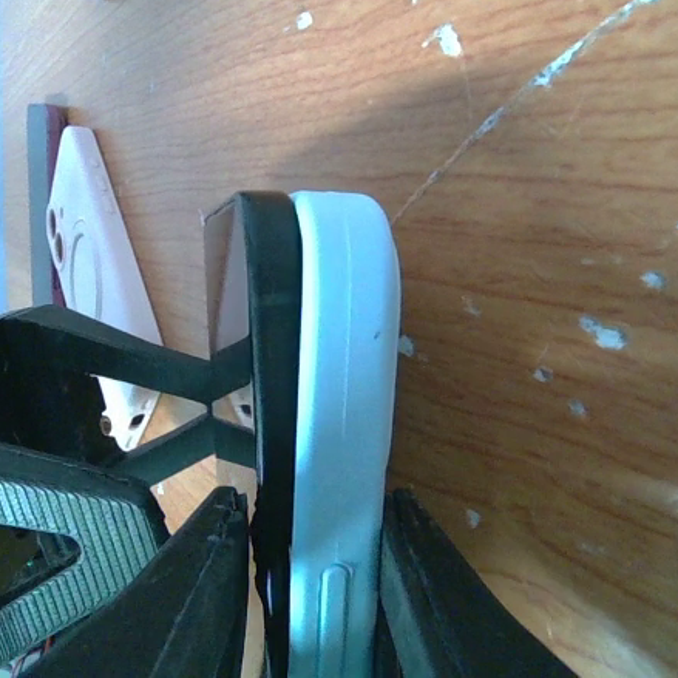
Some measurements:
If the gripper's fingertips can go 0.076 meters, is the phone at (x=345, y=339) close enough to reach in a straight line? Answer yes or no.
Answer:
Yes.
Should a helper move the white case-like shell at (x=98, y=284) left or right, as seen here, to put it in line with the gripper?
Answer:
Right.
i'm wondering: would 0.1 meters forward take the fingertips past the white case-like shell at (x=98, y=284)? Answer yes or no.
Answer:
No.
